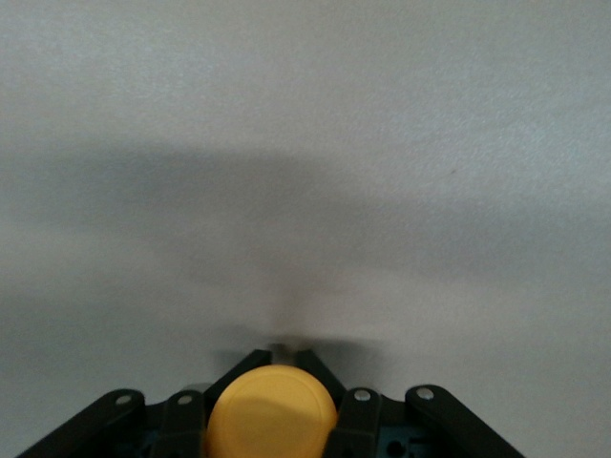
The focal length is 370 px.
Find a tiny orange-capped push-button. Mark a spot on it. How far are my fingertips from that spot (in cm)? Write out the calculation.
Where the fingertips would meet: pixel (283, 364), depth ~ 16.4 cm
Tiny orange-capped push-button: pixel (277, 412), depth ~ 10.2 cm
Forward = object depth - fingertip depth = 10.2 - 16.4 = -6.2 cm
Right of the fingertips ~ 0.2 cm
Down from the fingertips ~ -0.9 cm
Distance = sqrt(forward**2 + right**2 + down**2) = sqrt((-6.2)**2 + 0.2**2 + (-0.9)**2) = 6.3 cm
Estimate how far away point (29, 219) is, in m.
0.15
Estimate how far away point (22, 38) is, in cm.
14.1
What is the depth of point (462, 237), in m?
0.15
